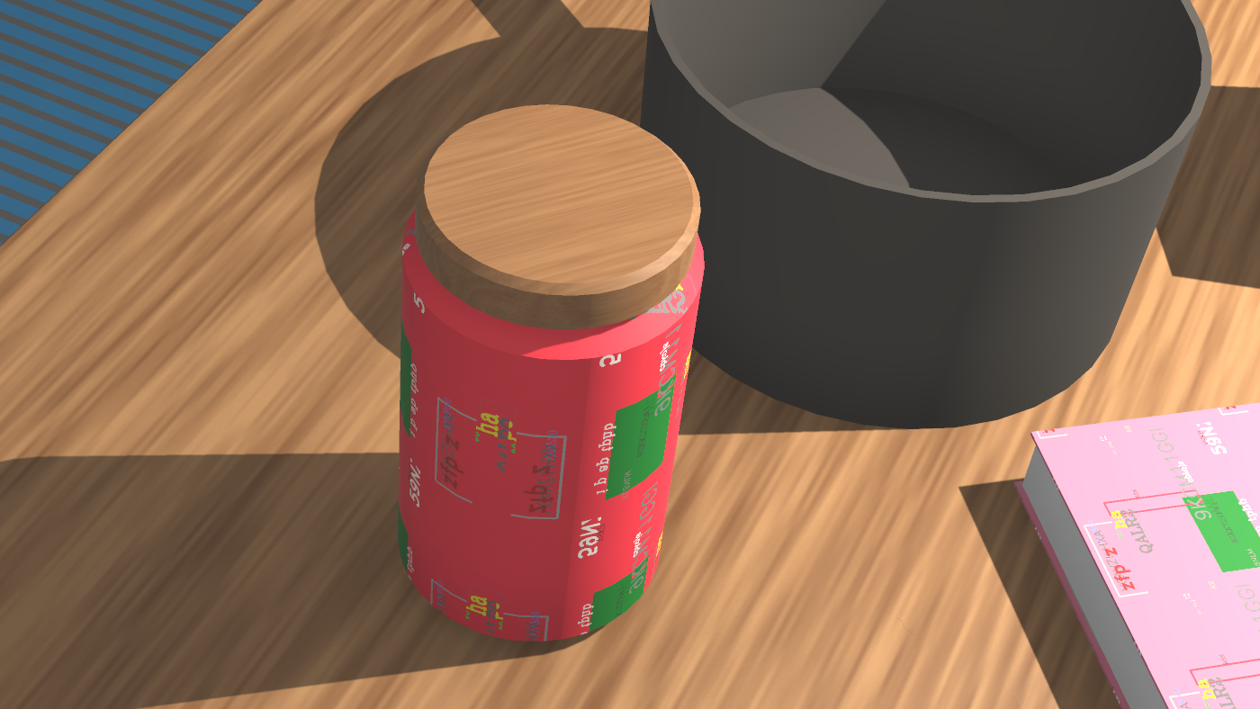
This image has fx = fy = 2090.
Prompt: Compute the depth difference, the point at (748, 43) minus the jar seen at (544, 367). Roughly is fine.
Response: 9 in

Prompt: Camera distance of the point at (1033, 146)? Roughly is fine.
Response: 29 in

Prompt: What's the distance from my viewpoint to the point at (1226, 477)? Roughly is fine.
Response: 24 in

